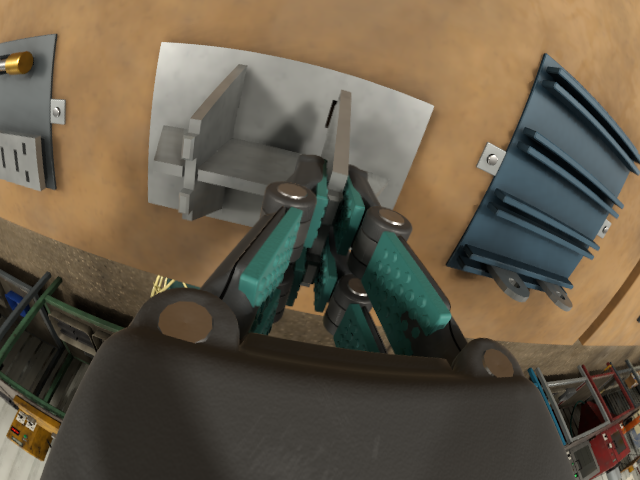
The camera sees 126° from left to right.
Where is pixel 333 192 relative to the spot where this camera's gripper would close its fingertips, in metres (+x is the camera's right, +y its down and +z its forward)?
(0.005, -0.010, -0.023)

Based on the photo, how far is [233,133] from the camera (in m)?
0.192

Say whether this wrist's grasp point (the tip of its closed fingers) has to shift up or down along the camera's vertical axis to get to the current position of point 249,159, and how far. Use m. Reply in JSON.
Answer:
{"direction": "up", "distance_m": 0.040}

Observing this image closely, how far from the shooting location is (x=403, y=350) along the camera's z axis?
2.63 inches

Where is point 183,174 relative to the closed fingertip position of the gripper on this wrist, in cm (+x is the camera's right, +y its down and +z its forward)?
(-7.0, -2.7, 0.7)

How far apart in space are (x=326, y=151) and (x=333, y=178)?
44mm

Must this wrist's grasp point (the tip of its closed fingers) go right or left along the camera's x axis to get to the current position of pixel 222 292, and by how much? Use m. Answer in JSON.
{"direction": "left", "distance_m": 0.018}

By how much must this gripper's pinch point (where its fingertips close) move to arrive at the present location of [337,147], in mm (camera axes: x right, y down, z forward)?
(7, -31, -15)

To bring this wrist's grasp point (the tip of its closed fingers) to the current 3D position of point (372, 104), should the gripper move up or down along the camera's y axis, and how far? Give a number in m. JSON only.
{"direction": "up", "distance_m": 0.085}

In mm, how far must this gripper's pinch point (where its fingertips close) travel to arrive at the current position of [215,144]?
83

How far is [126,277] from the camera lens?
139.9 cm

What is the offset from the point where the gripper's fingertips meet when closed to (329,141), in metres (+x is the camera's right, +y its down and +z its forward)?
(0.005, -0.043, 0.012)

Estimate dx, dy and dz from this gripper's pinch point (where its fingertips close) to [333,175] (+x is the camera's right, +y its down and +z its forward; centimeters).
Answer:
(0.5, -1.7, -2.4)

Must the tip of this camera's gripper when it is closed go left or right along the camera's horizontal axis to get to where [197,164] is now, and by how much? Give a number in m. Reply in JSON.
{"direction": "left", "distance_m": 0.062}

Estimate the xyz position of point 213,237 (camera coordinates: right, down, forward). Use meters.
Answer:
(-0.096, -0.002, 0.250)

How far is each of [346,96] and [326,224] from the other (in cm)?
8.2

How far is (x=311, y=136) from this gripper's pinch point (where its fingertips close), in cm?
9.2

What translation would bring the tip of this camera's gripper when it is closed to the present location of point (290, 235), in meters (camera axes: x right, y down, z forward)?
(-0.007, 0.006, -0.058)

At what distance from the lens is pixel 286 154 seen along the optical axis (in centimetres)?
19.0
